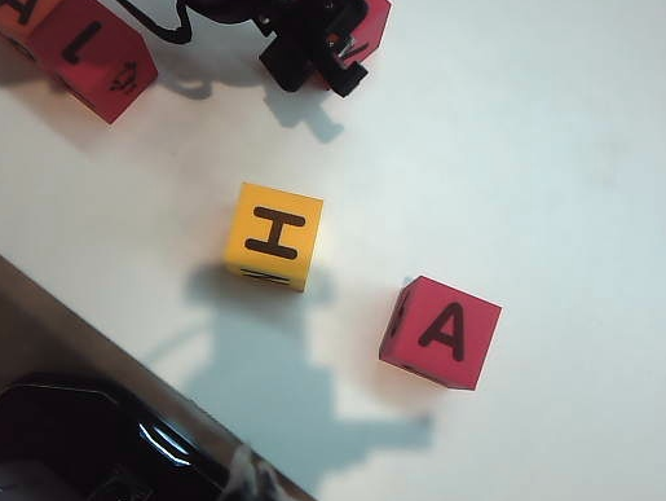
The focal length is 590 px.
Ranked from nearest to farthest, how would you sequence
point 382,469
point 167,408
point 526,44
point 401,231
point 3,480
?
point 382,469 → point 401,231 → point 526,44 → point 3,480 → point 167,408

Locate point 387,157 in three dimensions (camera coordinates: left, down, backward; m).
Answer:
(-0.038, -0.065, -0.412)

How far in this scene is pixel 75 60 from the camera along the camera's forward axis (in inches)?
14.31

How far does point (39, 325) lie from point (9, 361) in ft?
0.28

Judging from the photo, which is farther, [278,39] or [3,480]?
[3,480]

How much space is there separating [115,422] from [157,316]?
0.75m

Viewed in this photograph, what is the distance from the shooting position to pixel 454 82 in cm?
42.8

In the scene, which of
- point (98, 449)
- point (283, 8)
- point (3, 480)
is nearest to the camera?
point (283, 8)

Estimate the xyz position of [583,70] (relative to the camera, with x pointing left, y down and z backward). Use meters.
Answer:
(-0.182, -0.130, -0.437)

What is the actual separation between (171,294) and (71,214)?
8.6 centimetres

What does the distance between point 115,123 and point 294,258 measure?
16.7cm

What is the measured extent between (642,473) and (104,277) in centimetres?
36.7

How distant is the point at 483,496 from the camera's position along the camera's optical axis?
1.217 feet

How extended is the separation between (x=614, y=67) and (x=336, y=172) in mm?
219

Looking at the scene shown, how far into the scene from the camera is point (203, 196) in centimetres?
39.6

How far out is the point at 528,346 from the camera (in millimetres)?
393

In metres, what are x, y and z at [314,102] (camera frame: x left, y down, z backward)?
(0.013, -0.104, -0.416)

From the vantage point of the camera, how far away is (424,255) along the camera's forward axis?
0.40 metres

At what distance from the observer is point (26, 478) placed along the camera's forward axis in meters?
0.85

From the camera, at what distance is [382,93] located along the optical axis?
0.42 metres

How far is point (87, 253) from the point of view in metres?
0.38

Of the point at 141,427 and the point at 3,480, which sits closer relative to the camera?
the point at 3,480

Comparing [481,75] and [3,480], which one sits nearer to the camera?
[481,75]
